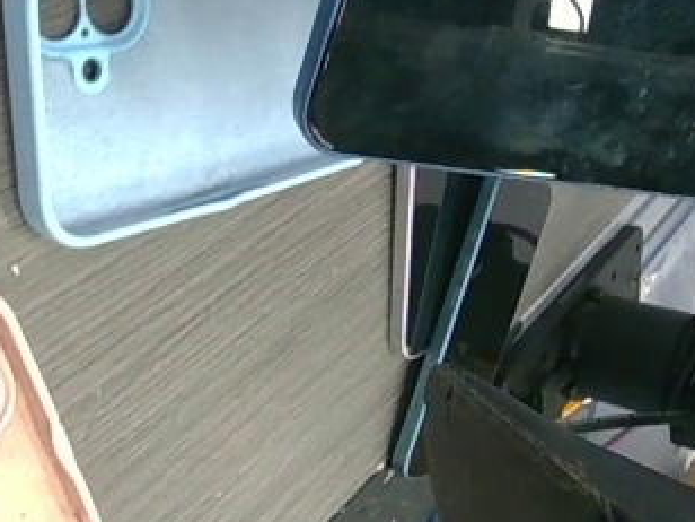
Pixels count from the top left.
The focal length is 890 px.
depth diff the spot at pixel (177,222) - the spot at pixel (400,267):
-10.6 cm
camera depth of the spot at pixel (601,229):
57.7 cm
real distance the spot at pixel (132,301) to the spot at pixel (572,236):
34.1 cm
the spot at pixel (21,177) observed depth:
21.0 cm
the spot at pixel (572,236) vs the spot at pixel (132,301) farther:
The spot at pixel (572,236)
